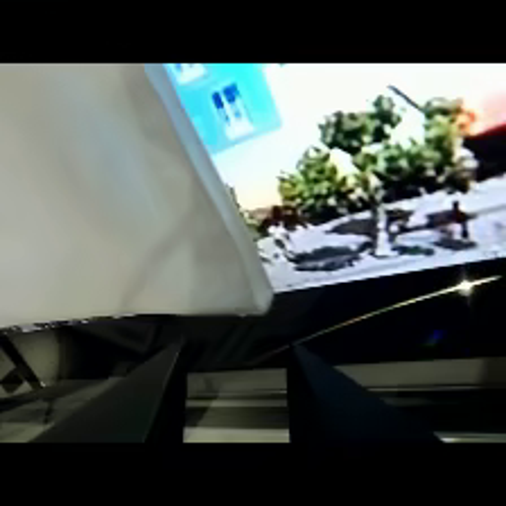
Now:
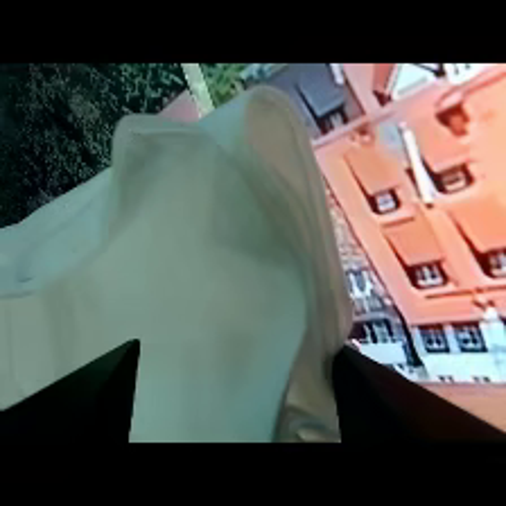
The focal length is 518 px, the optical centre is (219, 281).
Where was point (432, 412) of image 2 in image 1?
on the gripper
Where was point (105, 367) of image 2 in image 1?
on the gripper
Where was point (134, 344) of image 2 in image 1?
on the gripper
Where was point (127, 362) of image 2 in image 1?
on the gripper
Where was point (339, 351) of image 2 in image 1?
on the gripper
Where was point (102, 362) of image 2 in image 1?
on the gripper
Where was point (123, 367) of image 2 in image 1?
on the gripper
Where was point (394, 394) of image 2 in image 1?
on the gripper
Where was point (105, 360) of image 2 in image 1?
on the gripper
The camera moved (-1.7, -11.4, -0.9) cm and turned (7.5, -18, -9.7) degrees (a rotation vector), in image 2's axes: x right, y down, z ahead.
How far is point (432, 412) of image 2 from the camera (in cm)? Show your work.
Match in image 1: it moves with the camera, so can't triangulate
Depth ≈ 11.4 cm
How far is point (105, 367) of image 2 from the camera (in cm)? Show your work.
Match in image 1: it moves with the camera, so can't triangulate
Depth ≈ 14.1 cm
